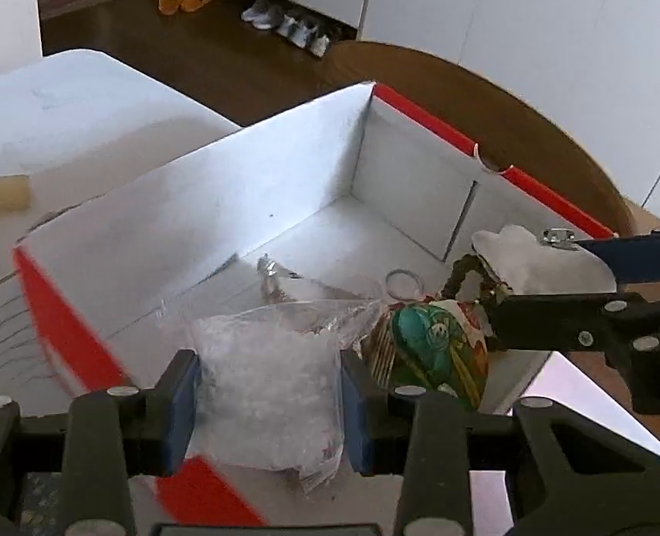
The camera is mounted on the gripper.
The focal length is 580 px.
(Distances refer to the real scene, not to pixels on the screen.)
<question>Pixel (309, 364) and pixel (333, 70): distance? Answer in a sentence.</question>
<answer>In the real scene, pixel (309, 364) and pixel (333, 70) are separated by 0.594 metres, point to point.</answer>
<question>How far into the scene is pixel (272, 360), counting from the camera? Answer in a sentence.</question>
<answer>The distance between the lens and pixel (272, 360) is 0.149 metres.</answer>
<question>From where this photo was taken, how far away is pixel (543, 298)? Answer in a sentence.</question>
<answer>Measured from the camera, pixel (543, 298) is 0.178 metres away.</answer>
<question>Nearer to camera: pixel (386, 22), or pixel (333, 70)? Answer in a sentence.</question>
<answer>Looking at pixel (386, 22) and pixel (333, 70), what sits nearer the lens is pixel (333, 70).</answer>
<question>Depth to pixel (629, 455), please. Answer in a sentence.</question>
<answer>From where the picture was taken, pixel (629, 455) is about 0.078 metres away.</answer>
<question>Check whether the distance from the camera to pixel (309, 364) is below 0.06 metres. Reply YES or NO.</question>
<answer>NO</answer>
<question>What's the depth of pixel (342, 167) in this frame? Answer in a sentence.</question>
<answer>The camera's distance to pixel (342, 167) comes out to 0.450 metres.</answer>
